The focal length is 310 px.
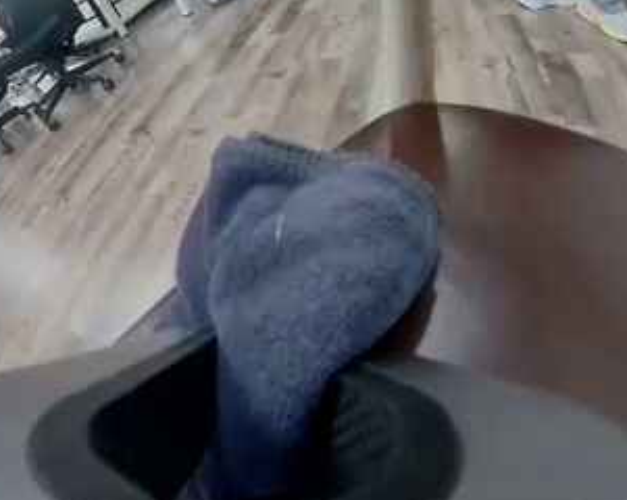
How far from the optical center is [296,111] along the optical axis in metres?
0.85

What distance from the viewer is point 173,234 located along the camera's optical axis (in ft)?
2.41

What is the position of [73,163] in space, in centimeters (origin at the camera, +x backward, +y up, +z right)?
(-103.2, 32.5, -98.3)

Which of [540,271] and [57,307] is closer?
[540,271]

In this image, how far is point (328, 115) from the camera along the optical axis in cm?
81.1

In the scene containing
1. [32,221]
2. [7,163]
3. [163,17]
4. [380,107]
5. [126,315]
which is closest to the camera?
[126,315]

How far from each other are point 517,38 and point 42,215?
1.76m

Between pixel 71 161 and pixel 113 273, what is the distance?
2.384 feet

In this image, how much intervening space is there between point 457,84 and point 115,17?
8.589ft

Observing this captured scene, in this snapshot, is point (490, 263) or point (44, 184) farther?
point (44, 184)

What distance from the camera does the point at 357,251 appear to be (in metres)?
0.09

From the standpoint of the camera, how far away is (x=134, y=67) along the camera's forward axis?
1376 millimetres

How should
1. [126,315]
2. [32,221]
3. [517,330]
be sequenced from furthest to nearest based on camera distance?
1. [32,221]
2. [126,315]
3. [517,330]

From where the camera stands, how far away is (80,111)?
1276 mm

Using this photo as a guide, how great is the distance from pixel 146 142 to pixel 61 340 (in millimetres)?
706

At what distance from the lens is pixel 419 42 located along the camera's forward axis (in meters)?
0.14

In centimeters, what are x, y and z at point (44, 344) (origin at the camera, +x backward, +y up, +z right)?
(-64.7, -28.4, -67.6)

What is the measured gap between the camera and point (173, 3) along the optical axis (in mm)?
1922

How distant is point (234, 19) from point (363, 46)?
896 mm

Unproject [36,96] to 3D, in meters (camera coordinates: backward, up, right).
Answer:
(-1.581, 1.057, -2.029)

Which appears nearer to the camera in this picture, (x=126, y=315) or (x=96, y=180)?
(x=126, y=315)

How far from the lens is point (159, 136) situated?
969 millimetres

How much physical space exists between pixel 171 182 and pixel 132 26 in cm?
227.8
